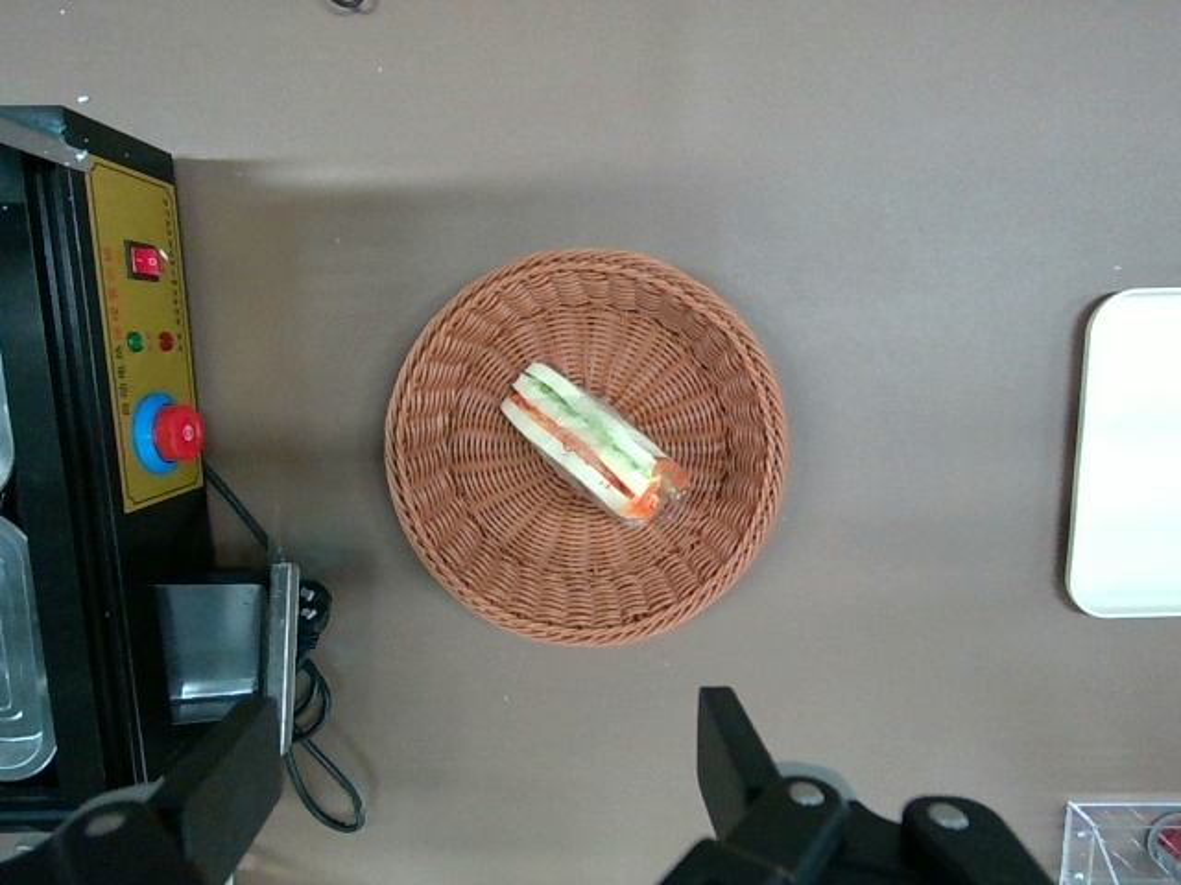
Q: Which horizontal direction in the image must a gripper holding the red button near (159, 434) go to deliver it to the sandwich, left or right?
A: Right.
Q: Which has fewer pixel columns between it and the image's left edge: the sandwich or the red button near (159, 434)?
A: The red button.
